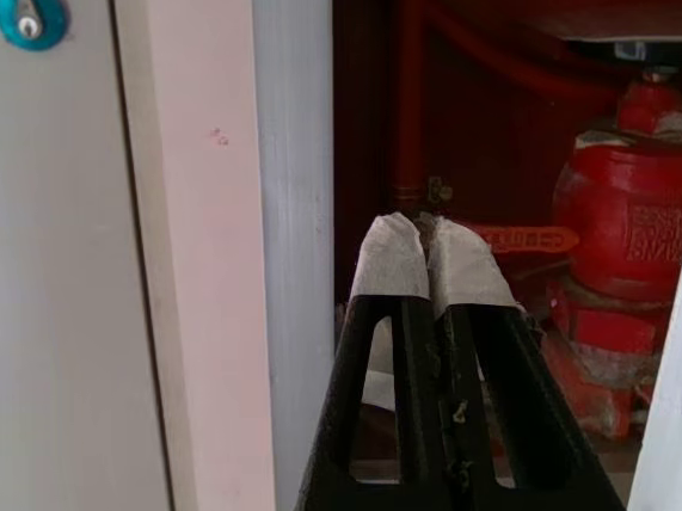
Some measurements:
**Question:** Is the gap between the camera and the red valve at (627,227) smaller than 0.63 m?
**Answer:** Yes

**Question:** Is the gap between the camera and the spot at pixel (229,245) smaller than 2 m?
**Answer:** Yes

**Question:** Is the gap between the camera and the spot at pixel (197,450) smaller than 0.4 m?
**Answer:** No

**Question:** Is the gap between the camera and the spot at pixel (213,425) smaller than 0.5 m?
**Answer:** No

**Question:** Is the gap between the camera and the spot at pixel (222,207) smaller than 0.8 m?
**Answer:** Yes

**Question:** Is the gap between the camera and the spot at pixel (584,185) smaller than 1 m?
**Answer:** Yes

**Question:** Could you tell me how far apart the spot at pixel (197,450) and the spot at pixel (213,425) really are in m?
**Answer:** 0.032

